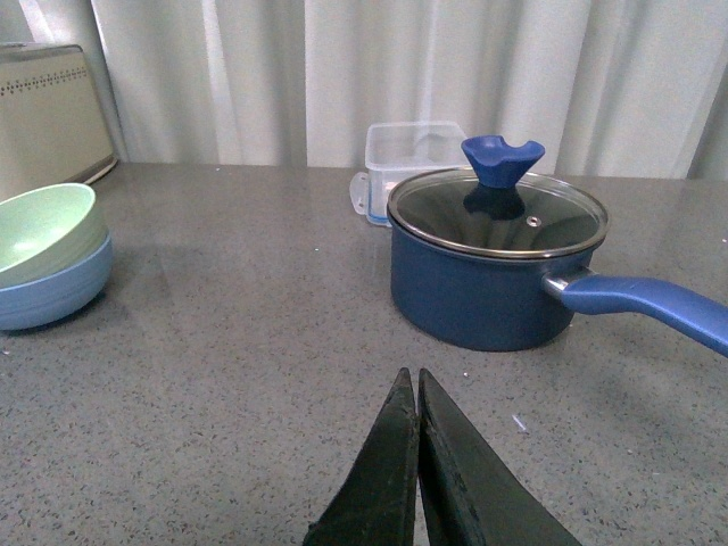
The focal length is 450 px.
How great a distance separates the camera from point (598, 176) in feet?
2.28

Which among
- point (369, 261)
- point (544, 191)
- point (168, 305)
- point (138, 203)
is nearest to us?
point (544, 191)

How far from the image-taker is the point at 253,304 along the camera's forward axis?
0.40m

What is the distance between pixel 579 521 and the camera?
0.23 meters

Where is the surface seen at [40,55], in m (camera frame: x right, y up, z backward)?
(-0.412, 0.284, -0.571)

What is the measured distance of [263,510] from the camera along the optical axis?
237mm

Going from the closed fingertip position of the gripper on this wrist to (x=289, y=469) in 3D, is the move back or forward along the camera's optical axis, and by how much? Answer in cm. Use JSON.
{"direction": "forward", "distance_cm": 15.8}

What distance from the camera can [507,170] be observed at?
0.32 m

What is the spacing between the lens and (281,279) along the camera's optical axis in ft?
1.44

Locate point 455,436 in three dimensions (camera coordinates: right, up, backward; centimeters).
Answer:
(1.5, -2.7, -7.7)

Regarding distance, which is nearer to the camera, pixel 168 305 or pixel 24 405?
pixel 24 405

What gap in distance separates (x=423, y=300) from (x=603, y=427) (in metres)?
0.14

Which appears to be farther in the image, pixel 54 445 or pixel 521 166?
pixel 521 166

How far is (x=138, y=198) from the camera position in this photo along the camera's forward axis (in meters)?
0.62

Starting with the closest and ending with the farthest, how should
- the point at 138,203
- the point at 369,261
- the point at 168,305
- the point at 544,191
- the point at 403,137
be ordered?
1. the point at 544,191
2. the point at 168,305
3. the point at 369,261
4. the point at 138,203
5. the point at 403,137

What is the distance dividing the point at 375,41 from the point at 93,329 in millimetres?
526

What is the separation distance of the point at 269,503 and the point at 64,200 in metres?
0.34

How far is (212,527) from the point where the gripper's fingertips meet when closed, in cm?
18.7

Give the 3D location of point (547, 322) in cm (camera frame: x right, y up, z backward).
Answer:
(13.3, -3.2, -32.9)

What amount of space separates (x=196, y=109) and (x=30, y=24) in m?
0.25

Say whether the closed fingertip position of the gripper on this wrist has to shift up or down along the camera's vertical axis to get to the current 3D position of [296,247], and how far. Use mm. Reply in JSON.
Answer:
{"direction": "up", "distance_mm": 56}

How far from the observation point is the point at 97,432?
0.922ft

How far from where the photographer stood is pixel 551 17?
0.58m

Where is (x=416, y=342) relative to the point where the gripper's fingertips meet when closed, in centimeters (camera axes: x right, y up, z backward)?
(3.3, -2.8, -25.4)

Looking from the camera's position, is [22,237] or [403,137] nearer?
[22,237]

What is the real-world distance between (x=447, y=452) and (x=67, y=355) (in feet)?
1.19

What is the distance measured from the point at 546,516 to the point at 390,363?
0.905 feet
